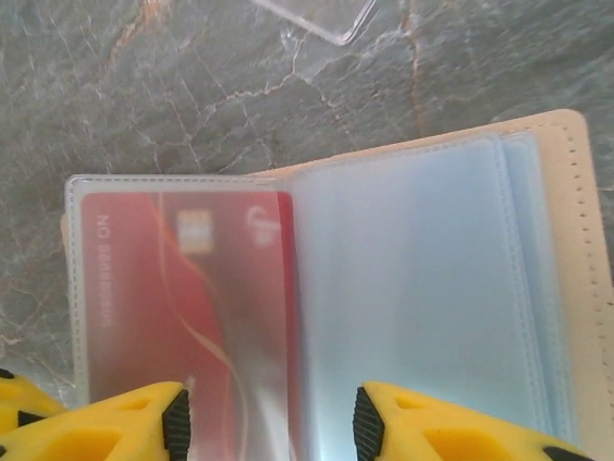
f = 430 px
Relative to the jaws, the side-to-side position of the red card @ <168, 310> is 2.5 cm to the left.
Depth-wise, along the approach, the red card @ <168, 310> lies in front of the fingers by 1.5 cm.
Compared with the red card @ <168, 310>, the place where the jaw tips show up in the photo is lower.
